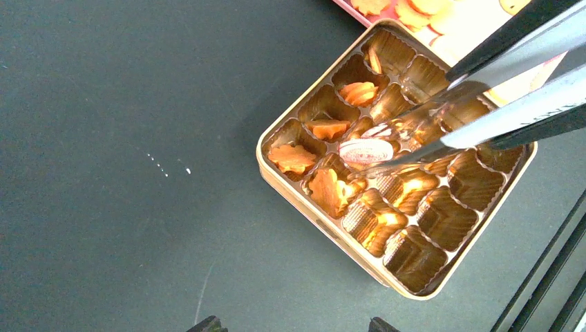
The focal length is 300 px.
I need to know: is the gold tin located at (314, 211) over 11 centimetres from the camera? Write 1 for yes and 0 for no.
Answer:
1
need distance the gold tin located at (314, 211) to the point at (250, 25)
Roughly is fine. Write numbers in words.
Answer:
Twenty-one centimetres.
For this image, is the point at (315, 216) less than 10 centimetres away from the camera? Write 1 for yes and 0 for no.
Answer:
0
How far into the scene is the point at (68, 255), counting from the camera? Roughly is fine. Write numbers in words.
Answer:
Twenty-six centimetres.
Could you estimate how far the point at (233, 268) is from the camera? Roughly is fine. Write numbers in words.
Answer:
Twenty-seven centimetres.
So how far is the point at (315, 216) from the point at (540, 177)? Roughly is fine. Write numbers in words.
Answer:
Twenty-five centimetres.
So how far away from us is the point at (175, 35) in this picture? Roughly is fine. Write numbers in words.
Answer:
Thirty-one centimetres.
